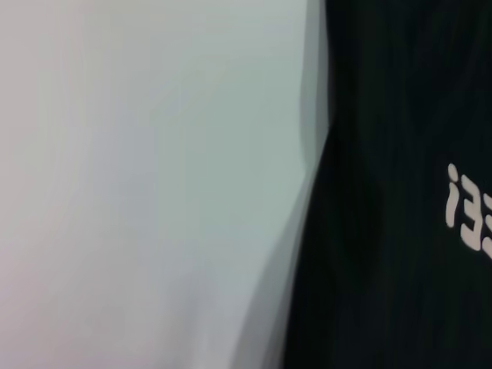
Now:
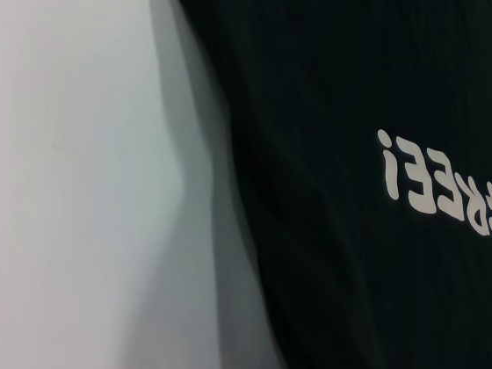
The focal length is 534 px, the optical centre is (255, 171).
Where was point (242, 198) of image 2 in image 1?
[335, 181]
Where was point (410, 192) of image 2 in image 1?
[463, 225]
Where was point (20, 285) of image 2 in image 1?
[183, 190]
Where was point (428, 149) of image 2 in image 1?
[485, 195]
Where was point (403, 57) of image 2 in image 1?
[484, 108]
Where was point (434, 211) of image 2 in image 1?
[478, 248]
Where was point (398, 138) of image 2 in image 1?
[464, 176]
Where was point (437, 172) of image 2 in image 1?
[488, 216]
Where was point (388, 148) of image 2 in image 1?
[454, 181]
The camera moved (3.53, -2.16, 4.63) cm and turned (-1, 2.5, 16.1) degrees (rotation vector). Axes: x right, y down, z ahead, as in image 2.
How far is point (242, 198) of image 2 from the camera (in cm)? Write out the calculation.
Same point in image 1: (335, 181)
Lens distortion: small
Without the rotation = (335, 181) rotated by (1, -2.5, -16.1) degrees = (310, 153)
Parallax in x = 310 - 242 = 68 px
Pixels from centre = 310 - 255 = 55 px
Depth = (focal length × move right - pixels from centre × move ahead) / parallax = (534 × 3.53 - 55 × 4.63) / 68 = (1885.02 - 254.65) / 68 = 1630.37 / 68 = 24.0 cm
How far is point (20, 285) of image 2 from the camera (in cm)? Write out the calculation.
Same point in image 1: (183, 190)
Lens distortion: small
Without the rotation = (183, 190) rotated by (1, -2.5, -16.1) degrees = (166, 203)
Parallax in x = 166 - 20 = 146 px
Pixels from centre = 166 - 255 = -89 px
Depth = (focal length × move right - pixels from centre × move ahead) / parallax = (534 × 3.53 - (-89) × 4.63) / 146 = (1885.02 - (-412.07)) / 146 = 2297.09 / 146 = 15.7 cm
